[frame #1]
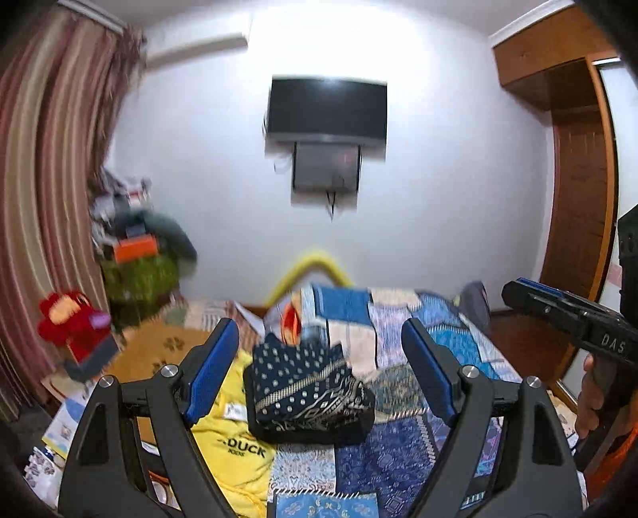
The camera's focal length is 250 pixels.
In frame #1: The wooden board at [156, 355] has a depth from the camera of 2.0 ft.
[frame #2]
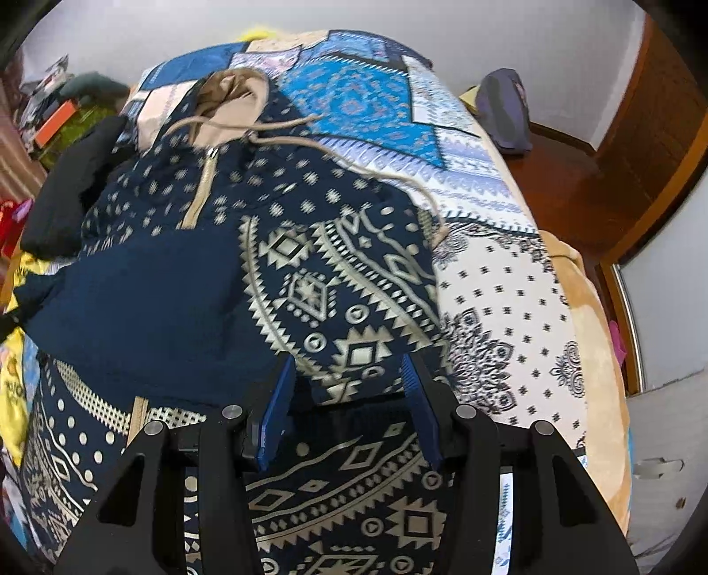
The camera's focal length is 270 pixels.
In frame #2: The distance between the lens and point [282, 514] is 0.3 ft.
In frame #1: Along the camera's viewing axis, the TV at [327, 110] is 4.2 ft out.
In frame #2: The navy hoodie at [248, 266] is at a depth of 0.6 ft.
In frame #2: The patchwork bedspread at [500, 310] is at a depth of 0.6 ft.
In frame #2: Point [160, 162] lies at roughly 0.7 ft from the camera.
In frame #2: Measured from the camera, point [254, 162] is 0.7 ft away.
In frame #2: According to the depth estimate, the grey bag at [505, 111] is 2.9 ft from the camera.
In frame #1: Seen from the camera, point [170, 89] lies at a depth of 4.1 ft.
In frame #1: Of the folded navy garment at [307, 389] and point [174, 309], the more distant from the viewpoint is point [174, 309].
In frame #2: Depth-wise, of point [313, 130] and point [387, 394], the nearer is point [387, 394].
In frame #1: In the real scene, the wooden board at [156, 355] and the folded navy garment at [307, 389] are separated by 1.8 ft, point to point.
